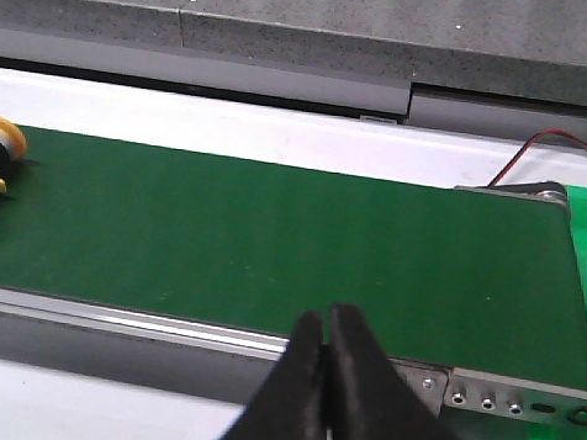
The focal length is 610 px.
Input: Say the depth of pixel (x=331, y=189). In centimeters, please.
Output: 42.2 cm
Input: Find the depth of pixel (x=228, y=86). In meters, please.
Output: 0.629 m
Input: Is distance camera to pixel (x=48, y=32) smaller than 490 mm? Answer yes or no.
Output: No
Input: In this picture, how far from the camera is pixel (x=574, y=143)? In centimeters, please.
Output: 57.6 cm
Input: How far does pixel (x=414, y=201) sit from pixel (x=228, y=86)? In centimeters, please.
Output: 29.2 cm
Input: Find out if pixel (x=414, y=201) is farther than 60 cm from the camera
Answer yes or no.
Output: No
